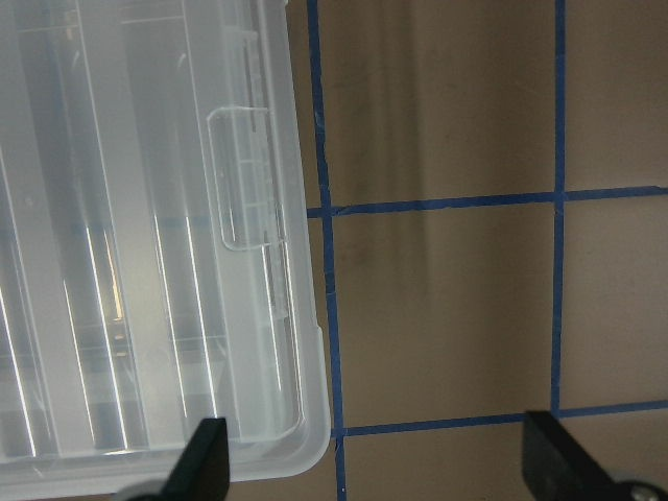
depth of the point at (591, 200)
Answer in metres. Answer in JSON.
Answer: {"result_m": 0.495}
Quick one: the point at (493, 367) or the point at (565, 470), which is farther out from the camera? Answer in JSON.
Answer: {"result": "point at (493, 367)"}
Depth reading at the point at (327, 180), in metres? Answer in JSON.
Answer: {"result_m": 0.479}
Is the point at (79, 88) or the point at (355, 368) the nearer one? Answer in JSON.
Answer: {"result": "point at (79, 88)"}
